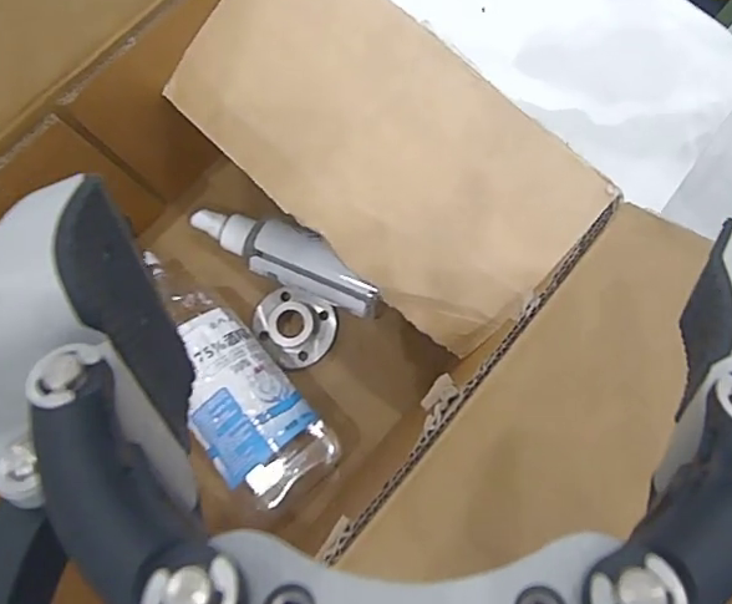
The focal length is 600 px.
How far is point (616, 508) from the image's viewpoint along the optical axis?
216mm

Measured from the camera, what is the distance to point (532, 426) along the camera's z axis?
240mm

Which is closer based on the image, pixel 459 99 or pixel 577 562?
pixel 577 562

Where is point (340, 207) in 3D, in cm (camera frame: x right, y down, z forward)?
(-1.3, -4.9, 30.9)

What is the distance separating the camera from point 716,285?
0.328 ft

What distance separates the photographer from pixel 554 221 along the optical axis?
272 millimetres

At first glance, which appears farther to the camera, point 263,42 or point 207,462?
point 207,462

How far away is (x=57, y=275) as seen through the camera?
93mm

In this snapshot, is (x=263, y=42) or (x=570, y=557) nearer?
(x=570, y=557)

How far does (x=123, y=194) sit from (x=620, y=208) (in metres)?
0.292

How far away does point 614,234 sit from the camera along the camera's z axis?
258 mm

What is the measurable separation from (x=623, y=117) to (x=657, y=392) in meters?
0.296

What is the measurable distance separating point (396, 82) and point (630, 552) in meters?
0.264

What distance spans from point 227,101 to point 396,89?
0.320 feet

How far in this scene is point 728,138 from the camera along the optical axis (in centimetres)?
106.3

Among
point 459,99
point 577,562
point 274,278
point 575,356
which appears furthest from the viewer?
point 274,278

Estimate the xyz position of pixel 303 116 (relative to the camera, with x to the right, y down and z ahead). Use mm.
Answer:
(-34, -97, 308)

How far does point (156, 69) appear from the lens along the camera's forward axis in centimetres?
31.9

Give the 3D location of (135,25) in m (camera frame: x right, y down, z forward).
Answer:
(-0.118, -0.139, 0.291)

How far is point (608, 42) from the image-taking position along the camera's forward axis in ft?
1.477

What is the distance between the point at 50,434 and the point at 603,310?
0.710ft

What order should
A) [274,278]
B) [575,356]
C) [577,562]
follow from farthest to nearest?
[274,278], [575,356], [577,562]

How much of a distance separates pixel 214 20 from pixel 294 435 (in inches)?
9.33
